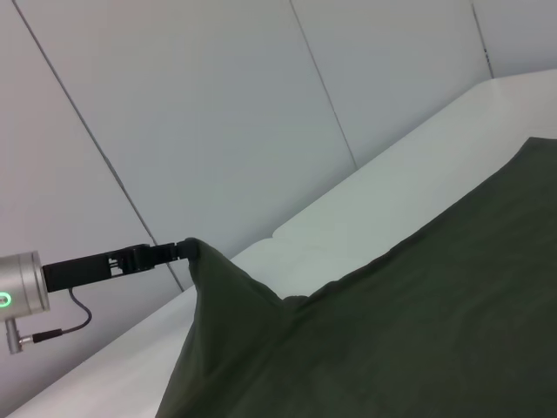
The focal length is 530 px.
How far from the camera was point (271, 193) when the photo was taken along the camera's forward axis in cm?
88.6

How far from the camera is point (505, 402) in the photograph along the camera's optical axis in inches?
14.38

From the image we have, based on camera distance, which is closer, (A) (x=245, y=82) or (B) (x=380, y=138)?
(A) (x=245, y=82)

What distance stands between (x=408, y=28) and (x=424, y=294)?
0.64 metres

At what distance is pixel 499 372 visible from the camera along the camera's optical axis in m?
0.39

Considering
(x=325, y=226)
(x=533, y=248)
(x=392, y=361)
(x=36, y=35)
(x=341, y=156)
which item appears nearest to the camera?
(x=392, y=361)

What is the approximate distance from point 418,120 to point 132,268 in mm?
673

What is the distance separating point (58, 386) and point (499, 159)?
665mm

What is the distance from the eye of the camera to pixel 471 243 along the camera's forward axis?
22.26 inches

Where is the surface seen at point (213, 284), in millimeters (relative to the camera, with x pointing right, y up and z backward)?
(-75, -78, -565)

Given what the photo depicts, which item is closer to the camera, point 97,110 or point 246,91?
point 97,110

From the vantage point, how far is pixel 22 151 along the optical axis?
68.6 centimetres

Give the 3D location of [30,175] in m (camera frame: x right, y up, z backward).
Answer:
(-0.330, 0.047, -0.695)

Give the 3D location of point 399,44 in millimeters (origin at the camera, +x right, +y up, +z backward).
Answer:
(217, 310, -988)

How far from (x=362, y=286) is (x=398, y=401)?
193mm

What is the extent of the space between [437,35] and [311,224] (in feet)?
1.59

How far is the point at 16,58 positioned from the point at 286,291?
0.45 metres

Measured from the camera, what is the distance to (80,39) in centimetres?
70.7

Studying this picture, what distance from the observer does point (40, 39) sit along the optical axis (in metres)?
0.68

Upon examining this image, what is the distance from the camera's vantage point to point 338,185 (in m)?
0.93

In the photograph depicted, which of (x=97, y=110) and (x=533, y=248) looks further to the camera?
(x=97, y=110)

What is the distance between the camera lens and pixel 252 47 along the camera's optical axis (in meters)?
0.83

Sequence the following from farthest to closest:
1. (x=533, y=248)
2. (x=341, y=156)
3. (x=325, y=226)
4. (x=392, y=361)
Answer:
(x=341, y=156) > (x=325, y=226) > (x=533, y=248) > (x=392, y=361)
